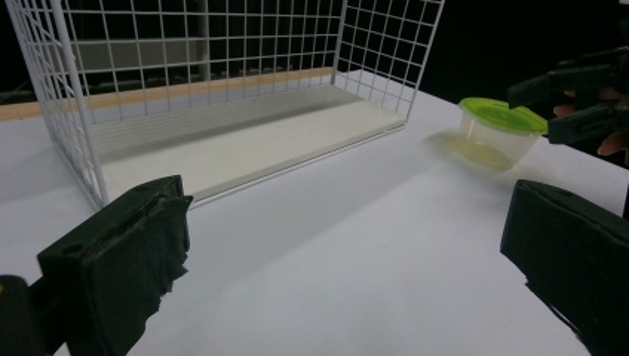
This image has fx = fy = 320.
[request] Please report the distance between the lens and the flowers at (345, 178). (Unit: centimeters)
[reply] No flowers in this image.
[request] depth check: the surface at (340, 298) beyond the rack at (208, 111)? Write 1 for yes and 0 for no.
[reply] 0
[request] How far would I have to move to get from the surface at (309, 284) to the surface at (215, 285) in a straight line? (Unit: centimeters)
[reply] 6.2cm.
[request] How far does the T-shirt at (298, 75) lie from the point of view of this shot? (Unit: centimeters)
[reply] Not in view.
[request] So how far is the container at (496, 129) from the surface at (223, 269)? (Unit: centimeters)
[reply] 33.9cm.
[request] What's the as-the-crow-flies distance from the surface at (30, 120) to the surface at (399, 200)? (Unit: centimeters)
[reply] 40.2cm.
